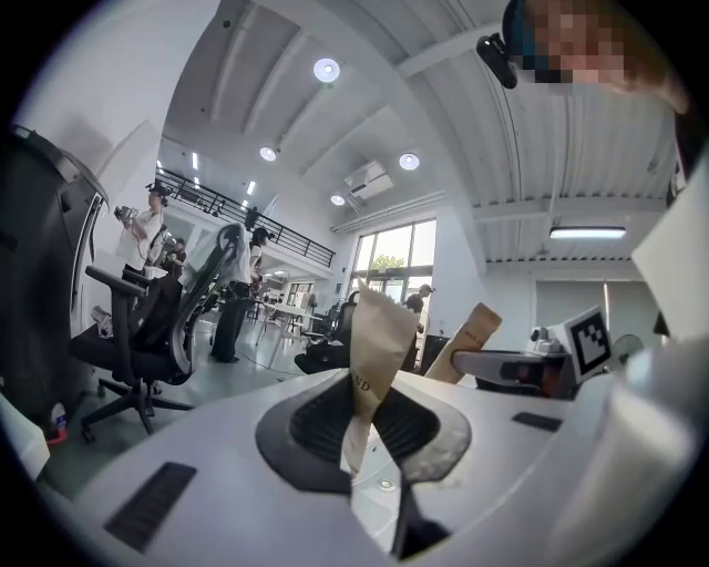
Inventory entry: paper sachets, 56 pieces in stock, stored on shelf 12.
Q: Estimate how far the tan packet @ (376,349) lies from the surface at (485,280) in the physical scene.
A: Roughly 4.25 meters
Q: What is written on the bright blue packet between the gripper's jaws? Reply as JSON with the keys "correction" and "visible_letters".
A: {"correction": "The packet between the jaws is tan, not bright blue.", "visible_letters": "ND"}
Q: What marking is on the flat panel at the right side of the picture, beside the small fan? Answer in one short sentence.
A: It has a blocky black-and-white square pattern.
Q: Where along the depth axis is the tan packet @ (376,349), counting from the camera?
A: Roughly 0.08 meters
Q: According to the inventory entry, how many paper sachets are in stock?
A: 56 pieces
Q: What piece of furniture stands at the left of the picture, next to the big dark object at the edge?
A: A black office chair
